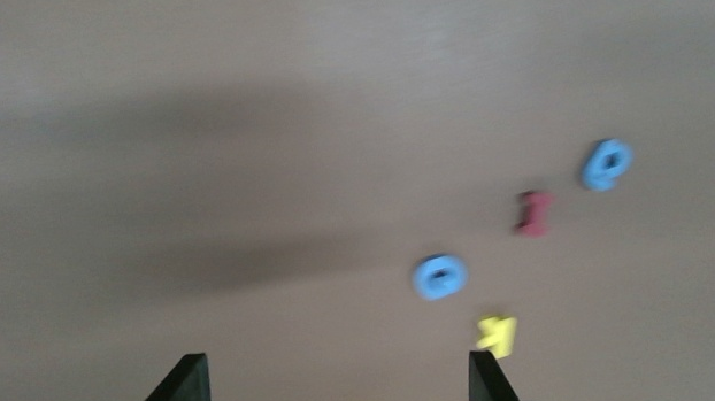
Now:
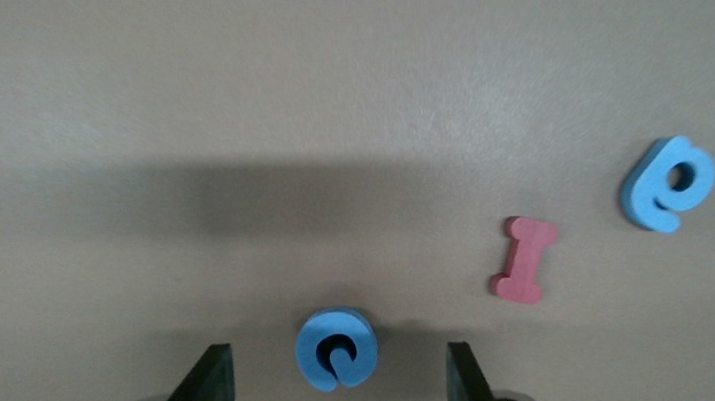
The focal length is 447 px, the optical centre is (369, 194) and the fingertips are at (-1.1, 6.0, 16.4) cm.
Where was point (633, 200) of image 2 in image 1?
[589, 176]
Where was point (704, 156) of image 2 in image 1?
[625, 147]
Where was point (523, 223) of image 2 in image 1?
[534, 195]
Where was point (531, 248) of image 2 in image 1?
[539, 207]
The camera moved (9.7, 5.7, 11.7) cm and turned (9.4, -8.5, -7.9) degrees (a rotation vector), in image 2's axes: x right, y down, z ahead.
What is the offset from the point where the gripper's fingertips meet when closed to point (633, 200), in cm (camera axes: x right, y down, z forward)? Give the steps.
Same point in image 1: (589, 176)
Lens distortion: small
With the camera's turn undone = (589, 176) rotated by (-9.4, 8.5, 7.9) degrees = (677, 290)
Shift in y = 290 - 200 = 90 px
Pixels from centre = 290 - 194 = 96 px
Depth = (focal length × move down - pixels from centre × move ahead) / shift = (447 × 5.7 - 96 × 11.7) / 90 = (2547.9 - 1123.2) / 90 = 1424.7 / 90 = 15.8 cm
Right of the camera = (x - centre x) × depth / focal length = (633 - 369) × 15.8 / 447 = 9.3 cm
Down from the camera = (y - centre y) × depth / focal length = (200 - 194) × 15.8 / 447 = 0.2 cm
Offset = (right, down, depth) - fingertips = (9.3, 0.2, 15.8) - (-1.1, 6.0, 16.4) = (10.4, -5.8, -0.6) cm
Between the fingers? no
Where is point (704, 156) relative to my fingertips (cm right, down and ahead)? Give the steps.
Same point in image 1: (625, 147)
Lens distortion: small
With the camera's turn undone = (625, 147) rotated by (-9.4, 8.5, 7.9) degrees = (722, 264)
Shift in y = 264 - 156 = 108 px
Pixels from centre = 264 - 194 = 70 px
Depth = (focal length × move down - pixels from centre × move ahead) / shift = (447 × 5.7 - 70 × 11.7) / 108 = (2547.9 - 819) / 108 = 1728.9 / 108 = 16.0 cm
Right of the camera ≈ 12.2 cm
Down from the camera ≈ -1.4 cm
Offset = (right, down, depth) - fingertips = (12.2, -1.4, 16.0) - (-1.1, 6.0, 16.4) = (13.3, -7.4, -0.4) cm
Between the fingers? no
